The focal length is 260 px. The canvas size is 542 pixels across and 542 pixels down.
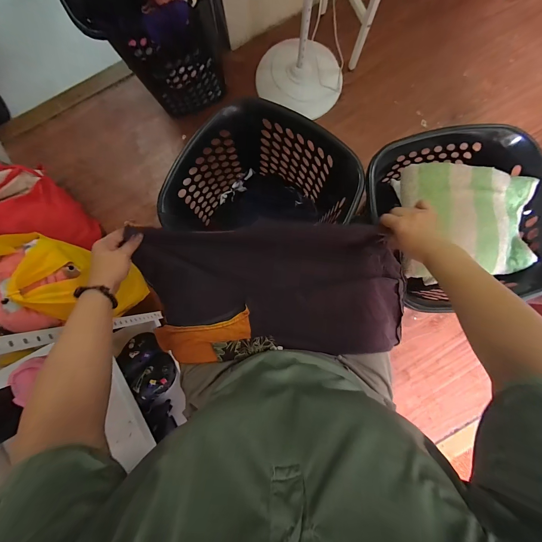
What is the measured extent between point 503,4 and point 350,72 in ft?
2.210

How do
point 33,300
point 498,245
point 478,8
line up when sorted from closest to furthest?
point 498,245 < point 33,300 < point 478,8

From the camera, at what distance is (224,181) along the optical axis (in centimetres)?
79.9

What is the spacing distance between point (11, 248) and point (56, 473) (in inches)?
28.30

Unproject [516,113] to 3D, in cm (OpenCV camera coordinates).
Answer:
(96.4, -61.8, 102.7)

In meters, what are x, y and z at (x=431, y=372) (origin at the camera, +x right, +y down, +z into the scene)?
(0.583, 0.369, 0.948)

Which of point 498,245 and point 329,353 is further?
point 498,245

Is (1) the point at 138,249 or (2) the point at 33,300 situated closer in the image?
(1) the point at 138,249

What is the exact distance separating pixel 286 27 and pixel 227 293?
114.8cm

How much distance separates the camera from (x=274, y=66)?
1008mm

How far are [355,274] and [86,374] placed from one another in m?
0.465

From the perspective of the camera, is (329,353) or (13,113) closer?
(329,353)

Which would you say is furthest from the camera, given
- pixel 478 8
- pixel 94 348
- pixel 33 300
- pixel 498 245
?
pixel 478 8

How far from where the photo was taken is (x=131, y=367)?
846 millimetres

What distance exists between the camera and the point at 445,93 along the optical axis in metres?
1.045

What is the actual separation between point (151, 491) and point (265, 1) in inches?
52.92

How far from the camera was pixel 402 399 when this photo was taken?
98.1 cm

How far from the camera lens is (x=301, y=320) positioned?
48.7 cm

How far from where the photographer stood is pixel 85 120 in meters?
1.080

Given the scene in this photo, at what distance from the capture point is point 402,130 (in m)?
1.029

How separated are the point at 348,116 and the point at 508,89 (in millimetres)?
641

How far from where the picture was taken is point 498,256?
58.0cm

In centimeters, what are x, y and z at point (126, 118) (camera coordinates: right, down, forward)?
(-59.6, -63.0, 108.1)
